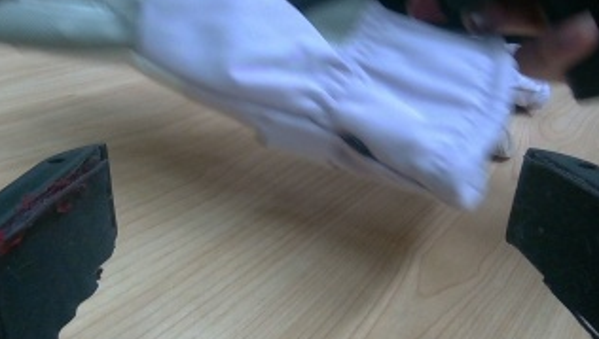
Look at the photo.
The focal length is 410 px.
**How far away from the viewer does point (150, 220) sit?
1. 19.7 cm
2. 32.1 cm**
1

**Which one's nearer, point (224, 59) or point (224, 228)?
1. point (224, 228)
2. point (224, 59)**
2

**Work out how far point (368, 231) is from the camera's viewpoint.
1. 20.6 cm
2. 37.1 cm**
1

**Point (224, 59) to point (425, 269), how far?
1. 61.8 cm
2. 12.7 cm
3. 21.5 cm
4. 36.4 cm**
2

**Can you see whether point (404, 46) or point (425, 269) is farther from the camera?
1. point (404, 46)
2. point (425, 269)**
2

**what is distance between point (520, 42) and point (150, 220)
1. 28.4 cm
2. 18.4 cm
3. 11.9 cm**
2

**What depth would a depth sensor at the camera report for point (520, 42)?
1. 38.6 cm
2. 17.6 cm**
2

